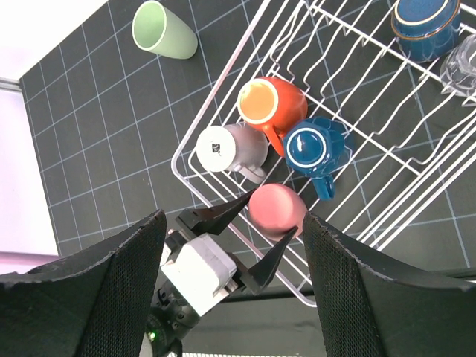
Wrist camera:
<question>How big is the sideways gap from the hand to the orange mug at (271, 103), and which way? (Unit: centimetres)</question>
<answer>4 to the right</answer>
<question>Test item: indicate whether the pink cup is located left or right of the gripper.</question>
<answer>right</answer>
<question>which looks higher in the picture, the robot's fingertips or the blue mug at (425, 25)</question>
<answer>the blue mug at (425, 25)</answer>
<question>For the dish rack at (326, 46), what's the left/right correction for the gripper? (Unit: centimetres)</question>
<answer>14 to the right</answer>
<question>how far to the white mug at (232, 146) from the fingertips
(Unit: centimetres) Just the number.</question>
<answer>27</answer>
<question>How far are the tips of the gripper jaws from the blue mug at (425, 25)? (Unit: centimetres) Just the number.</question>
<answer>31</answer>
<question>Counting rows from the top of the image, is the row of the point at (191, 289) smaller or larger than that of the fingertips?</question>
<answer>larger</answer>
